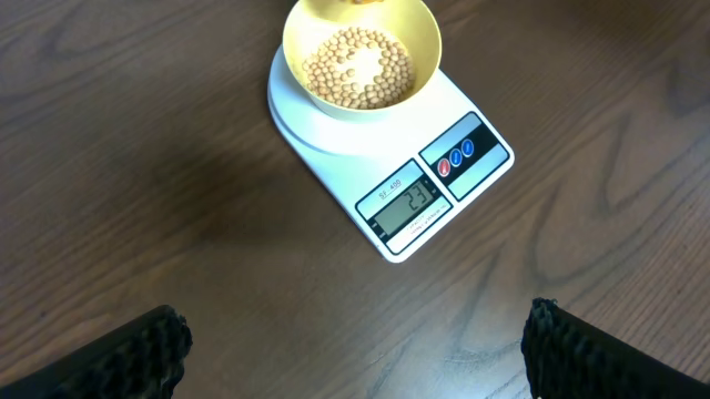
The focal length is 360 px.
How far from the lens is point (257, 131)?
1.101ft

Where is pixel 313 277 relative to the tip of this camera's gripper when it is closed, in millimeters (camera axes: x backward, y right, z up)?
(-209, -37, -32)

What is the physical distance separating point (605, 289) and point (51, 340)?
461 mm

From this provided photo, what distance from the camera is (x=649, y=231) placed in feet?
1.070

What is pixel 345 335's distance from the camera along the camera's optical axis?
0.962 feet

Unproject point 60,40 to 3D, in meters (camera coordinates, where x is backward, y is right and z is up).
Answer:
(-0.352, -0.294, 0.158)

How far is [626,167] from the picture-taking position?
1.119 feet

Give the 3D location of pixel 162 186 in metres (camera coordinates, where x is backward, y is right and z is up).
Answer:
(-0.319, -0.174, 0.012)

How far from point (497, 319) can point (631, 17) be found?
359mm

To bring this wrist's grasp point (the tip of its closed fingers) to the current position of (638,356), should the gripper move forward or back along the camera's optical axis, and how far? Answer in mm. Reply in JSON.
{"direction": "back", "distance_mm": 30}

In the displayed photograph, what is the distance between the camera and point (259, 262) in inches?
12.02

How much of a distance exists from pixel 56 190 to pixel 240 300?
0.193m

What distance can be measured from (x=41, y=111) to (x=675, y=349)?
0.601 meters

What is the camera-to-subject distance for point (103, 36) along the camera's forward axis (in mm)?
356

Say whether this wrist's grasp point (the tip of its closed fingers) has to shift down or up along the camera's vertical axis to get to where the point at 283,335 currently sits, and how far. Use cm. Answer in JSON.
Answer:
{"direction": "down", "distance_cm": 7.6}

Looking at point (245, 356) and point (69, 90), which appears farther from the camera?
point (69, 90)

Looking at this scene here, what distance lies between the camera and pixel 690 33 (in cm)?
38.3

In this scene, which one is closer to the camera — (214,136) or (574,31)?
(214,136)

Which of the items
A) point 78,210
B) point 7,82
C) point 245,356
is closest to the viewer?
point 245,356

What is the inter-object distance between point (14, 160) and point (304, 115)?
10.48 inches

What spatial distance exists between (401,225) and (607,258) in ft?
0.622

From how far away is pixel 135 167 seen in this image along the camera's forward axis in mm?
322

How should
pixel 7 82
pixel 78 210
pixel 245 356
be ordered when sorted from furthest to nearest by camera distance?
pixel 7 82 > pixel 78 210 > pixel 245 356

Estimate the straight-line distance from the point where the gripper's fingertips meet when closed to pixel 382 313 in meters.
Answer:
0.213

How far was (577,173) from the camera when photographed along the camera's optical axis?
33.7 centimetres

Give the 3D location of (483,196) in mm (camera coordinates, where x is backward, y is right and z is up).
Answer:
(-328, 114, 3)
